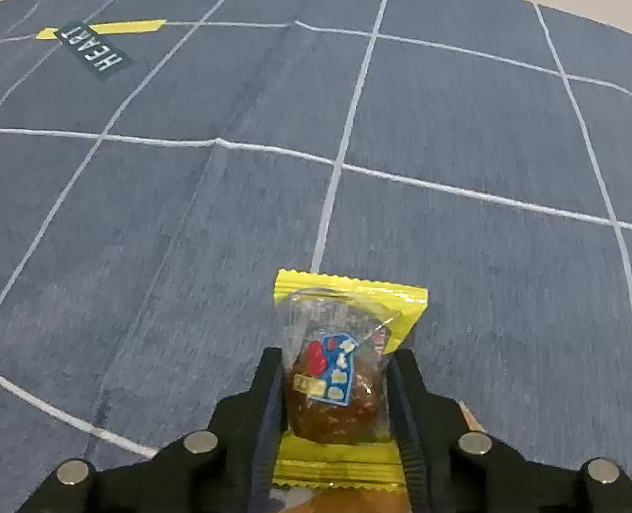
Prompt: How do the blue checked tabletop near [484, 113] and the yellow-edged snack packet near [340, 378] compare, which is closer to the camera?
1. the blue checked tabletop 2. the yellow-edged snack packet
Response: 2. the yellow-edged snack packet

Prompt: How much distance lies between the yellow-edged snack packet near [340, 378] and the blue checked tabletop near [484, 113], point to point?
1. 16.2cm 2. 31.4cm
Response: 1. 16.2cm

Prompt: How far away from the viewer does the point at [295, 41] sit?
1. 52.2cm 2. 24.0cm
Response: 2. 24.0cm

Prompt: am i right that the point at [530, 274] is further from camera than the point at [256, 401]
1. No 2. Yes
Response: 2. Yes

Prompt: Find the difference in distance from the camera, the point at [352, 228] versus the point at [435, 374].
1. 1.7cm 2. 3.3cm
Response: 2. 3.3cm

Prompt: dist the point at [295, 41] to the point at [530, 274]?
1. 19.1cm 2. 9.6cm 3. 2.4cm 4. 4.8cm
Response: 1. 19.1cm

